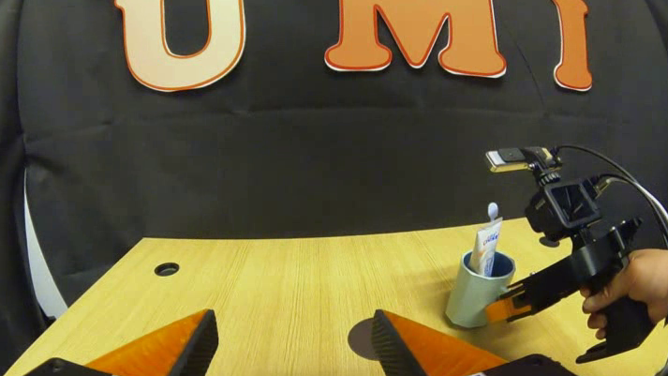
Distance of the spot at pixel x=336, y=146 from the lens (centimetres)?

The camera is separated from the spot at pixel x=336, y=146 by 60.6 centimetres.

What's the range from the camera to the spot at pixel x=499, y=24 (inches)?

The spot at pixel x=499, y=24 is at a depth of 19.4 inches.

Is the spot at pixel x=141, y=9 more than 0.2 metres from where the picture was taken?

yes

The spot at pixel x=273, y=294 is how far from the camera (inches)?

The camera sees the spot at pixel x=273, y=294 at a depth of 19.8 inches.

